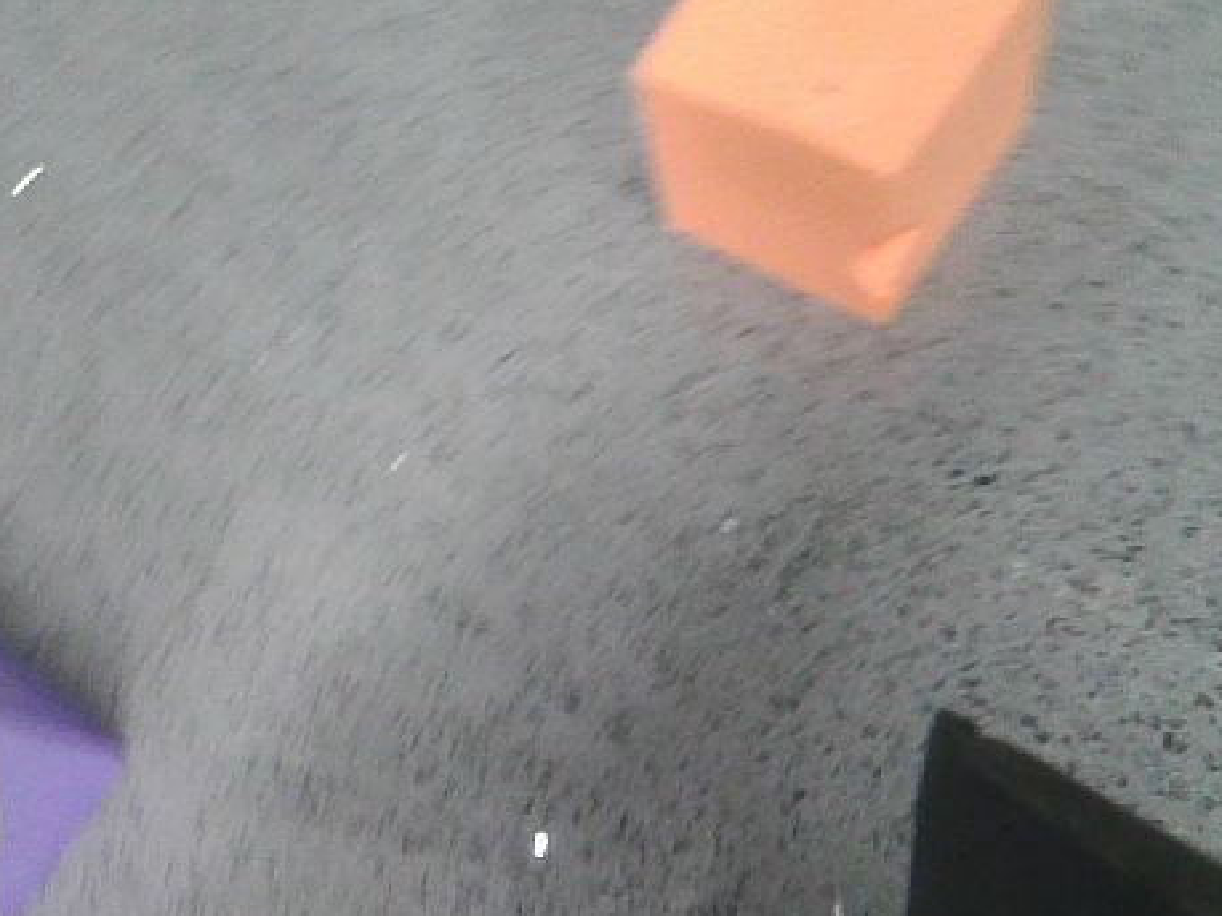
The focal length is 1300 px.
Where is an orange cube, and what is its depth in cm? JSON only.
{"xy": [834, 94], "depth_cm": 25.5}
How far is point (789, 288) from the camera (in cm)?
31.3
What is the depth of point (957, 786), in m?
0.10
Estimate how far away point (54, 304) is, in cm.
38.3
